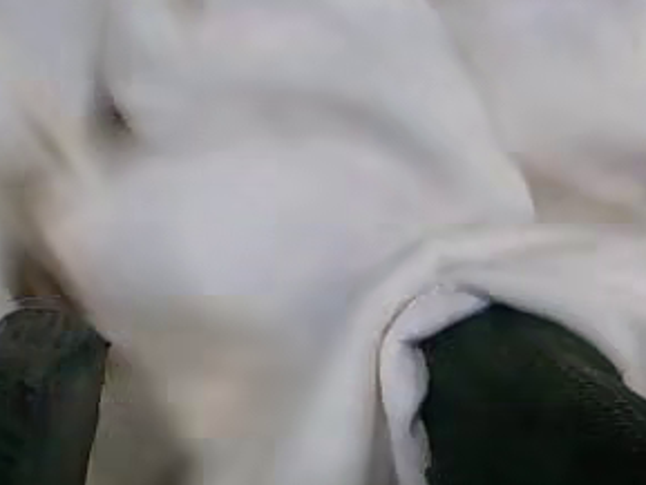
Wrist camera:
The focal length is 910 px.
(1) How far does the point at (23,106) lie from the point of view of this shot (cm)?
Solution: 12.8 cm
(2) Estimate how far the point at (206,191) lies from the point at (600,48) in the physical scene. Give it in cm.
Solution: 5.7 cm
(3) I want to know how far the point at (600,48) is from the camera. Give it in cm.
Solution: 12.7 cm
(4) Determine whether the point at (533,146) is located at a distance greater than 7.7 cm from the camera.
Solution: Yes
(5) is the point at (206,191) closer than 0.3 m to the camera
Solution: Yes
